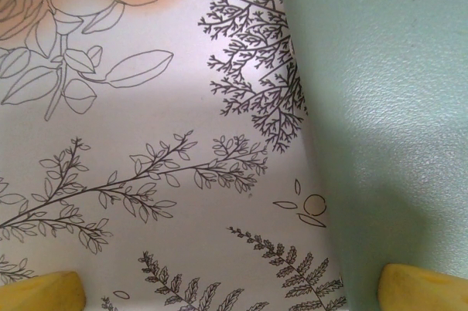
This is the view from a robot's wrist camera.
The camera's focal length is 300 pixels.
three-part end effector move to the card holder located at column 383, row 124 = 4 centimeters to the right, then 5 centimeters up, then 1 centimeter forward
